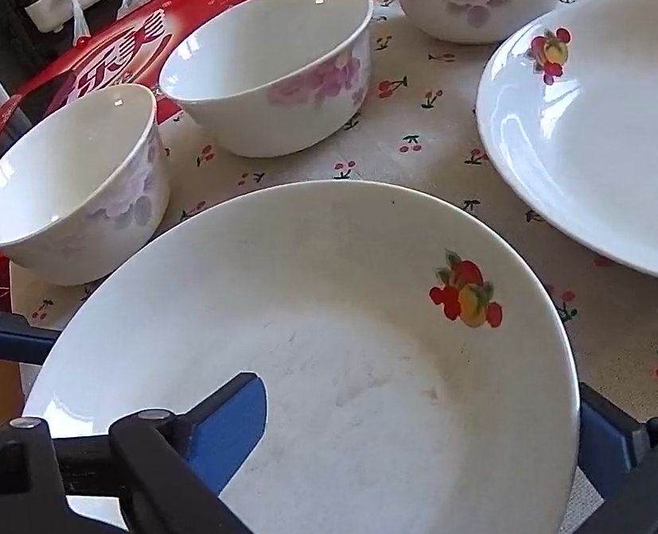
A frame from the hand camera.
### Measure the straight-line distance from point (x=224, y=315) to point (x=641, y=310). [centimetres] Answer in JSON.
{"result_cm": 13.6}

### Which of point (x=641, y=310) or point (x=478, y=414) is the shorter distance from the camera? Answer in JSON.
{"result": "point (x=478, y=414)"}

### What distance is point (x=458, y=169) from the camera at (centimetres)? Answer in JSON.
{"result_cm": 24.0}

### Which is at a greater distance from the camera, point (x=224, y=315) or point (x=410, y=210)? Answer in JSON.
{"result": "point (x=224, y=315)"}

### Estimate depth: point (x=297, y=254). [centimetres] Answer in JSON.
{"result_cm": 18.6}

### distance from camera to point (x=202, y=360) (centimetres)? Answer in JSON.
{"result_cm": 19.0}

